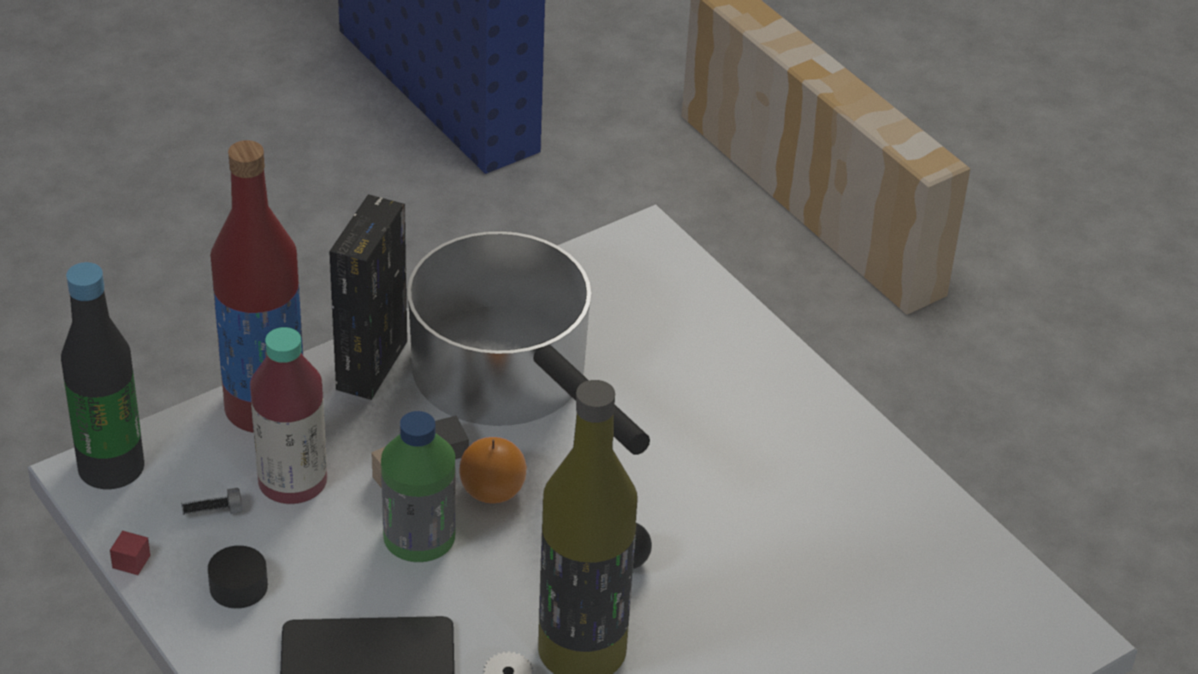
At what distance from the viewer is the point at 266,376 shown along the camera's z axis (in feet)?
6.834

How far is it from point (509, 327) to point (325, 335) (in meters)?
1.099

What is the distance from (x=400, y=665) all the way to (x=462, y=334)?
0.417 metres

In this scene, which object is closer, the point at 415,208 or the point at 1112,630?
the point at 1112,630

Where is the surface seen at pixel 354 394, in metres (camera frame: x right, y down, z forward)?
(-0.229, 0.054, 2.270)

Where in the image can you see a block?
(130, 552)

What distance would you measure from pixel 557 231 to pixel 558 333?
1.258m

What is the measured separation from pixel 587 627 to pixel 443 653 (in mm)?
136

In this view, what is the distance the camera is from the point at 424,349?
87.71 inches

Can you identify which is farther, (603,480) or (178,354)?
(178,354)

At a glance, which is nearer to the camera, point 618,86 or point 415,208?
point 415,208

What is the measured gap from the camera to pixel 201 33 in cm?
391.8

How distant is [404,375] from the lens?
2.295 meters

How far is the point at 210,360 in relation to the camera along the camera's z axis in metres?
3.355

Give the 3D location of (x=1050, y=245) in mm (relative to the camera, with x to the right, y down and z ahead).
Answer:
(673, -136, 3609)

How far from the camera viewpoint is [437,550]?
83.38 inches

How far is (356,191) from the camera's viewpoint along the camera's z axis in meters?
3.639

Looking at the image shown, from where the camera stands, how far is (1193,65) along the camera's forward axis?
3962mm
